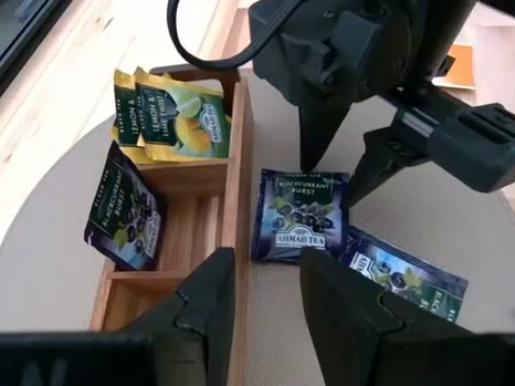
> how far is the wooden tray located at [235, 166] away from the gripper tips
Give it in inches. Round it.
Roughly 5 in.
